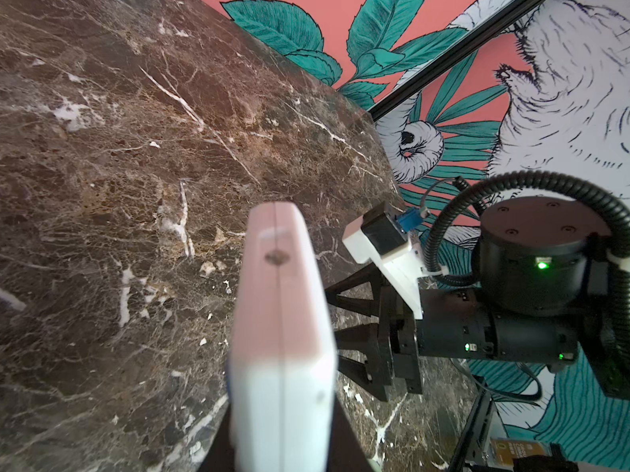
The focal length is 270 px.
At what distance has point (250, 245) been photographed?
0.199ft

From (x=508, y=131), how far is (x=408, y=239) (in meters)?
0.627

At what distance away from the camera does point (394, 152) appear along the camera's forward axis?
2.749ft

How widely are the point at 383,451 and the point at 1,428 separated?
362 mm

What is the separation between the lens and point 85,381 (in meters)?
0.152

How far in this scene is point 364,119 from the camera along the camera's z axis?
0.736 meters

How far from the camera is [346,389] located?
0.330 m

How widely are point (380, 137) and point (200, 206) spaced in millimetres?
735

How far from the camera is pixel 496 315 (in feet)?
0.763

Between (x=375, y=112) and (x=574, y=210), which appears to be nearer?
(x=574, y=210)

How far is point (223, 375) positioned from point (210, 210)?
5.64 inches

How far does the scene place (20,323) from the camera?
136mm

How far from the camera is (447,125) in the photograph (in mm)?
755

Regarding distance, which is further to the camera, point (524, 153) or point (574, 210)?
point (524, 153)

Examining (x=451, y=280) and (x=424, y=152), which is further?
(x=424, y=152)

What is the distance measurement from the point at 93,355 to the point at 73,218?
90mm

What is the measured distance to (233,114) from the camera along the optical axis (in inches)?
13.32

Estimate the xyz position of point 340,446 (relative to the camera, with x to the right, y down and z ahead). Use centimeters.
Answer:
(0.5, 4.6, 6.5)

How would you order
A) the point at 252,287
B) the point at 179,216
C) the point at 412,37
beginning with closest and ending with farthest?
the point at 252,287 → the point at 179,216 → the point at 412,37

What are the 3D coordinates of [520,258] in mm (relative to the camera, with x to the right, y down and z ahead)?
(130, 13, 191)

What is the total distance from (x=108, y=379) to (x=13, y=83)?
20.8 cm

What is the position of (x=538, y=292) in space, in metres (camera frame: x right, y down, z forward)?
(0.145, 0.034, 0.198)

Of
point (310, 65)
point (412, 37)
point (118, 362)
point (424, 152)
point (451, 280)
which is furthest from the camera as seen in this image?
point (424, 152)
